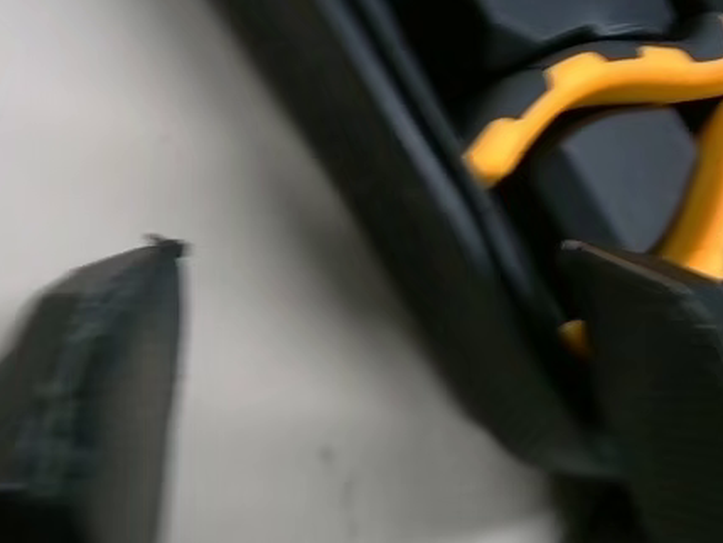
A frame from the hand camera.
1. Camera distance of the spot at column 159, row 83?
10.3 centimeters.
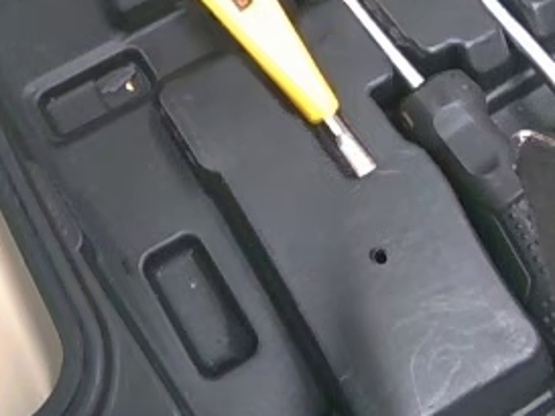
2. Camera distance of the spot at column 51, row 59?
19.1 centimeters.
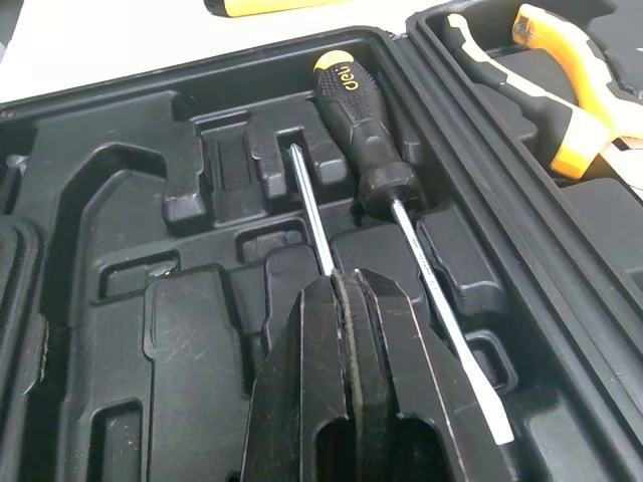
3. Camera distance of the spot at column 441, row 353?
6.7 centimeters.
